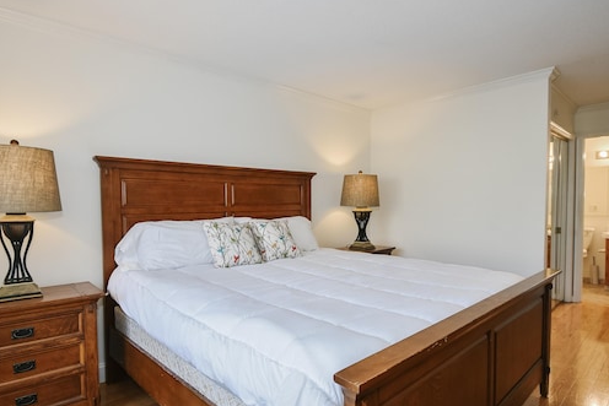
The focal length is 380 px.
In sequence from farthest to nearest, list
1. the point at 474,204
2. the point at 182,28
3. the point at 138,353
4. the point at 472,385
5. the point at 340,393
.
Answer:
the point at 474,204
the point at 182,28
the point at 138,353
the point at 472,385
the point at 340,393

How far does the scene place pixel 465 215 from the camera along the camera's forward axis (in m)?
4.00

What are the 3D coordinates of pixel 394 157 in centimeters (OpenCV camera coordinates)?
(105, -52, 458)

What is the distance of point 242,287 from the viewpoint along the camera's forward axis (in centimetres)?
200

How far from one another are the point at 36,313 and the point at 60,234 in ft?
2.22

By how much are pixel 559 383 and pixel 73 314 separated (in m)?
3.10

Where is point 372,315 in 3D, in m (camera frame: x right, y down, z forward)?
(0.27, 0.45, 1.53)

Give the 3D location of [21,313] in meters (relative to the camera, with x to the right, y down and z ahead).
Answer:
(-1.42, 0.55, 1.84)

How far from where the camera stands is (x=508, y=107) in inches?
146

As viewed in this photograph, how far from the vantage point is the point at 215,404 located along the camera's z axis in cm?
151

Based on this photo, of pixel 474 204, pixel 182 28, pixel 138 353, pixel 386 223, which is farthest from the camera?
pixel 386 223

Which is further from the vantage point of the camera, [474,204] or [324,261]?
[474,204]

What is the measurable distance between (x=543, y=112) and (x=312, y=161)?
2.12 metres

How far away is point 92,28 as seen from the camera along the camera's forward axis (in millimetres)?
2524

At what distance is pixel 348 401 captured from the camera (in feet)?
3.40

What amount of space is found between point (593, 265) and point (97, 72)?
680 cm

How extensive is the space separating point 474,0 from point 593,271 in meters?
5.33

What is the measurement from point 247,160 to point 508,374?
251 centimetres

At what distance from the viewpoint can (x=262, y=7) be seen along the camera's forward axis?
2307 mm

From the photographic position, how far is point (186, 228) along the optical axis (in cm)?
267

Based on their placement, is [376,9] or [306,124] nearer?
[376,9]

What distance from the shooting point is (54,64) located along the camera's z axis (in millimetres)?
2427

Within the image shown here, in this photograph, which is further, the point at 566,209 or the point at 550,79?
the point at 566,209
